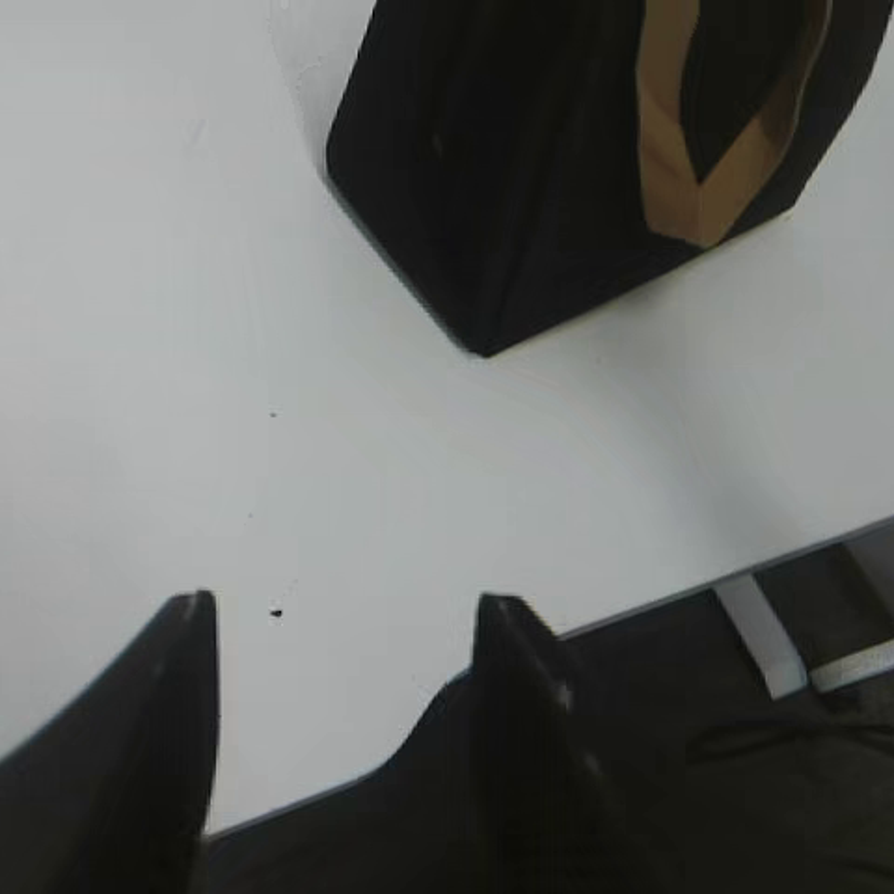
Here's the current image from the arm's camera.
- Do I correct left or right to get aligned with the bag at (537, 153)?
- right
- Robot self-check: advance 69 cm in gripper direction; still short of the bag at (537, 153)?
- no
